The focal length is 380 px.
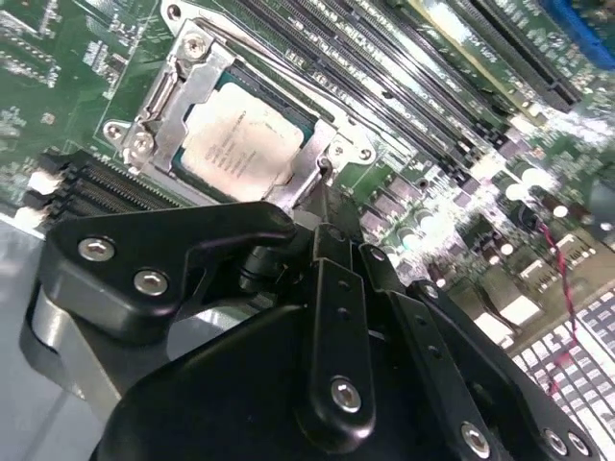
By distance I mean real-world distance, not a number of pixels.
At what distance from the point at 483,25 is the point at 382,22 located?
38mm

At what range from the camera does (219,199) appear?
177 mm

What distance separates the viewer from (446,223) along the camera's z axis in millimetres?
192

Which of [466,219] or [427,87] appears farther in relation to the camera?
[466,219]

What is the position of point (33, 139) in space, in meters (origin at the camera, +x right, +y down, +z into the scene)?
(-0.120, -0.039, 0.165)

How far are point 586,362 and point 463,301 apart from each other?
5.8 centimetres

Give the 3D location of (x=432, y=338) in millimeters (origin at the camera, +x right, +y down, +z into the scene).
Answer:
(30, 27, 91)

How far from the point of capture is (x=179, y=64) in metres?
0.146

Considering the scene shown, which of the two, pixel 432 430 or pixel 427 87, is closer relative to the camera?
pixel 432 430

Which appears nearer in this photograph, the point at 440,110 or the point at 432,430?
the point at 432,430

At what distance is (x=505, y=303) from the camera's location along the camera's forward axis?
186 mm

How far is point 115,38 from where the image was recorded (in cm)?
14.6

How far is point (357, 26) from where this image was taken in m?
0.144

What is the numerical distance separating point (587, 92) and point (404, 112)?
79 millimetres

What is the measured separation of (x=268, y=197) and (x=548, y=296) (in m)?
0.147

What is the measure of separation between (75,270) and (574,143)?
0.199 m

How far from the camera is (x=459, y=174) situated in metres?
0.162

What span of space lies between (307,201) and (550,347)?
13.3 centimetres

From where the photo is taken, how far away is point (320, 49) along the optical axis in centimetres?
14.8

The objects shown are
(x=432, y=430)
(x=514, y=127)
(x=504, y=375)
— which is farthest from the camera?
(x=514, y=127)

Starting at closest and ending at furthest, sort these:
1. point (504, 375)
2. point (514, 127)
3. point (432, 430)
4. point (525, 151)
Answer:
point (432, 430) < point (504, 375) < point (514, 127) < point (525, 151)

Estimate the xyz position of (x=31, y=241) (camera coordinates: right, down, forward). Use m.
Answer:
(-0.129, 0.007, 0.177)

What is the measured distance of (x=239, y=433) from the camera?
0.189ft
